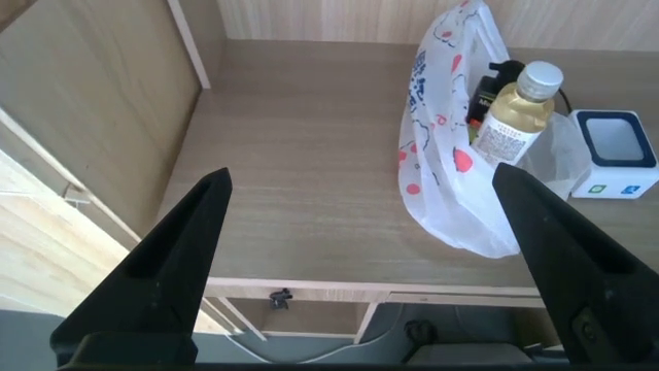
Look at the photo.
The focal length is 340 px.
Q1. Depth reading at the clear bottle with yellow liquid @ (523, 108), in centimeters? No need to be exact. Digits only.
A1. 37

